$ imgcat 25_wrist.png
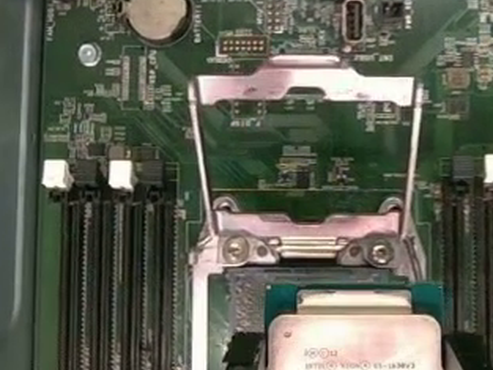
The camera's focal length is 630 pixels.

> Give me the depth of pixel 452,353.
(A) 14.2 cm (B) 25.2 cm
(A)
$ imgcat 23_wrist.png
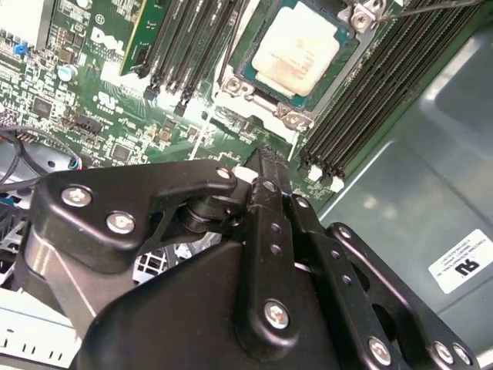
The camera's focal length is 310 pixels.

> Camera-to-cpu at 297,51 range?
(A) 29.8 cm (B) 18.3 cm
(B)
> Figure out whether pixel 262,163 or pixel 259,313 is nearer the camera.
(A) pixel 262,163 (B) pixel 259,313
(B)
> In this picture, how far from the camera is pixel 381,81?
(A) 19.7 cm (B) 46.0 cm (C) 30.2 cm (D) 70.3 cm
(A)
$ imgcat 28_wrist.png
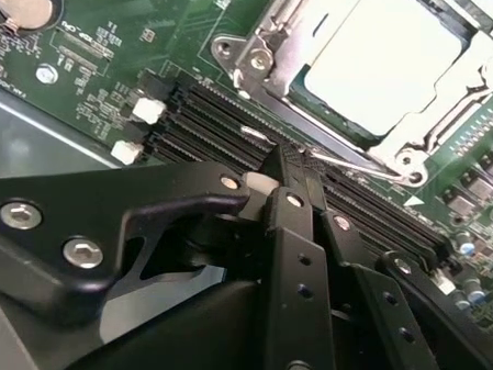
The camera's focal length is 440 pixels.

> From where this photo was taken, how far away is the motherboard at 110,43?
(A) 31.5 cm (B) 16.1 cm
(B)
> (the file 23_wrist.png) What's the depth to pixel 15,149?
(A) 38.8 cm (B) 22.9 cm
(B)
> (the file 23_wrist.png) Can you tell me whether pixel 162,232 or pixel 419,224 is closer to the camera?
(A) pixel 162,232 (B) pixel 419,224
(A)
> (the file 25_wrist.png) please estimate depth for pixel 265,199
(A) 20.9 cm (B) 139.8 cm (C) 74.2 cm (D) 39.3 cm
(A)
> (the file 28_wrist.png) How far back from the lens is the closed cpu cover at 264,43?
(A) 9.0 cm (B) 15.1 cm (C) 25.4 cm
(B)
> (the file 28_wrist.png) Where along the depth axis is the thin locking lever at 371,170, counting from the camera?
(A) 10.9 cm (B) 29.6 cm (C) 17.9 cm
(C)
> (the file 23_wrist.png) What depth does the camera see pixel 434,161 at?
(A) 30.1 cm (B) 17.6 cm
(B)
